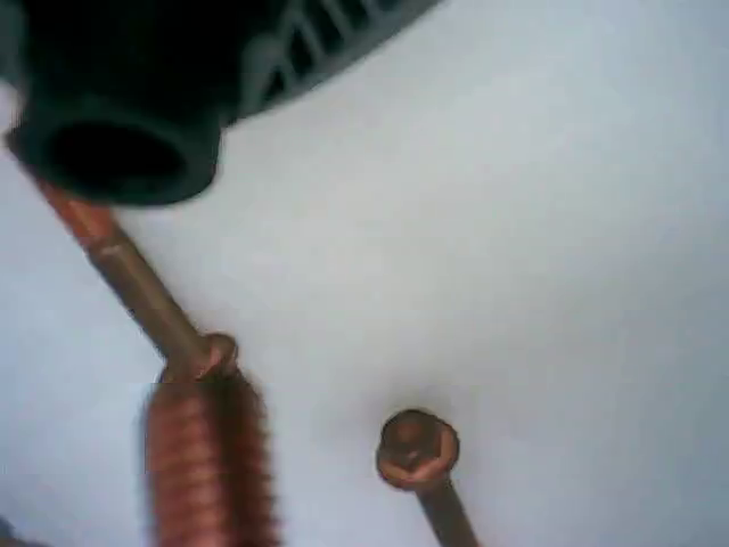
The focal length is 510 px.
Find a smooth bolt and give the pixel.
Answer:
(142, 291)

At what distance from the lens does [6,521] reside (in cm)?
16.7
